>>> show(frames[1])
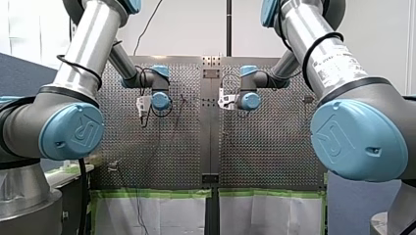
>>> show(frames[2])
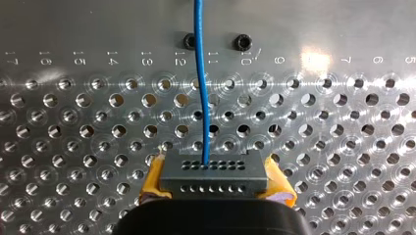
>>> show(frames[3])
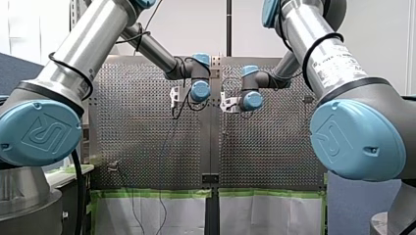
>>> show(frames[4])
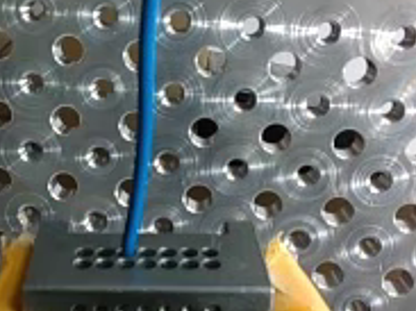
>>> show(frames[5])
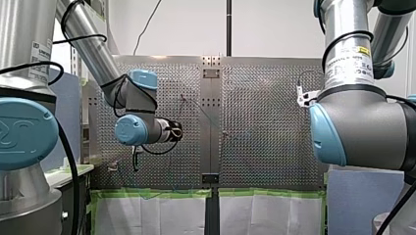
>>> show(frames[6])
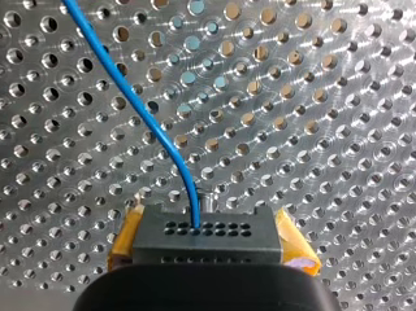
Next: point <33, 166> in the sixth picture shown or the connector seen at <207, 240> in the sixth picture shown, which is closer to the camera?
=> connector seen at <207, 240> in the sixth picture shown
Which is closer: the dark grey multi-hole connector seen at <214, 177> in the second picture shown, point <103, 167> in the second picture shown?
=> dark grey multi-hole connector seen at <214, 177> in the second picture shown
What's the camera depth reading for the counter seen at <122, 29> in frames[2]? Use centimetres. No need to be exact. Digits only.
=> 17
